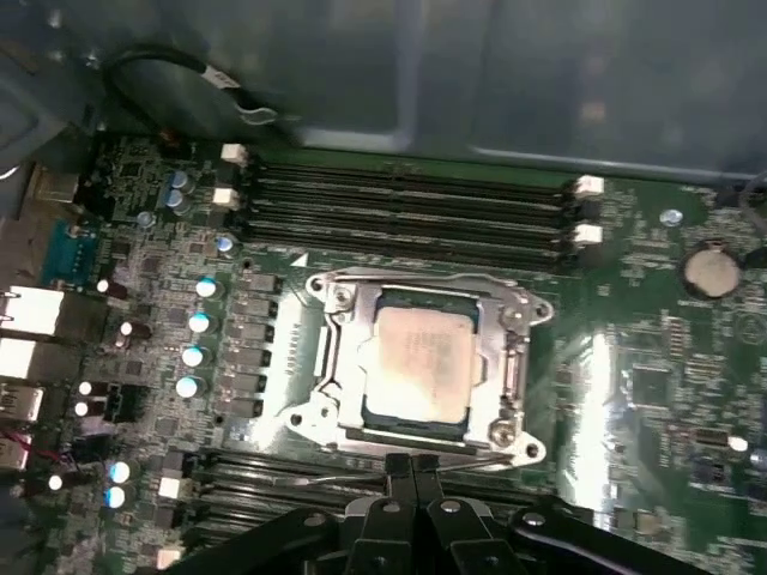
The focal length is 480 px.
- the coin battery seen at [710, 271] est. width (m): 0.02
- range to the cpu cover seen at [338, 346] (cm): 19
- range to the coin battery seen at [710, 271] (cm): 19
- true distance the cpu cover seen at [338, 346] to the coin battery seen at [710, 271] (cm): 15
